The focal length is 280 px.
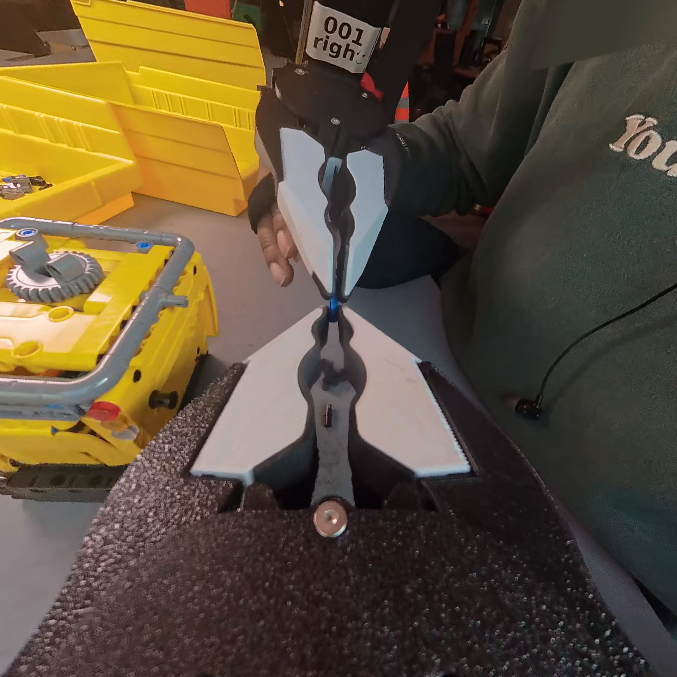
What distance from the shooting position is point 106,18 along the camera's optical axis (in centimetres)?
45.8

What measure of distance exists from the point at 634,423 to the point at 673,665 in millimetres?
115

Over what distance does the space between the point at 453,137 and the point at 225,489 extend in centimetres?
41.7

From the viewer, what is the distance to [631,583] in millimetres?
156

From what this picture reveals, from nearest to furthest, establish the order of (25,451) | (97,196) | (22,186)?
(25,451) < (97,196) < (22,186)

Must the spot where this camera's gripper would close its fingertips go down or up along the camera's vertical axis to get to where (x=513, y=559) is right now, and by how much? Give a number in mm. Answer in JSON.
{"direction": "down", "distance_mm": 51}

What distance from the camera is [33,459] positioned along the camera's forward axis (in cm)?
12.6

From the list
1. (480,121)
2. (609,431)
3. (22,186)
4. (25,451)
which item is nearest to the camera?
(25,451)

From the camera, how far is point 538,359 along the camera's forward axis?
0.607 ft

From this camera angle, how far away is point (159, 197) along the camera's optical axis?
375 mm

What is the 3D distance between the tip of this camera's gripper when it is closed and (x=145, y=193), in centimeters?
38.1

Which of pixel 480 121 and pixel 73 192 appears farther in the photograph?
pixel 480 121

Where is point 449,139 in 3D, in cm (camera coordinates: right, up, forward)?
(12.9, 23.3, 33.3)

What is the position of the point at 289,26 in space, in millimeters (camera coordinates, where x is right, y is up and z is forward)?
(-537, 3430, 3124)

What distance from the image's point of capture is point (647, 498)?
0.448 ft

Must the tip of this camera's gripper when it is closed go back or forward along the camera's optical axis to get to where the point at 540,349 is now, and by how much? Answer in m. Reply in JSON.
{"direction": "forward", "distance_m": 0.032}

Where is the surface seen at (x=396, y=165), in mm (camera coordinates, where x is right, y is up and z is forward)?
(37, 109, 179)

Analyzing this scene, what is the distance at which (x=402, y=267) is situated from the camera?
31.5 cm

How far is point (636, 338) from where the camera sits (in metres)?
0.143

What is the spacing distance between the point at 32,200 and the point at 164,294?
250 millimetres

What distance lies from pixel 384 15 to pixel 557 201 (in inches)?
5.84

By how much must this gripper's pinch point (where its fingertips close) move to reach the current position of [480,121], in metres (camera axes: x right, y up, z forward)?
(0.155, 0.223, 0.158)

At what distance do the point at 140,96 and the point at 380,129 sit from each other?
52.1 cm

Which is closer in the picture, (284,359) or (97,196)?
(284,359)

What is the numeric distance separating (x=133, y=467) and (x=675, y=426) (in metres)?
0.210

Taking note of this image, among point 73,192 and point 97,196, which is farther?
point 97,196

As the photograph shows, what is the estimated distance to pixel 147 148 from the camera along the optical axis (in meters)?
0.326
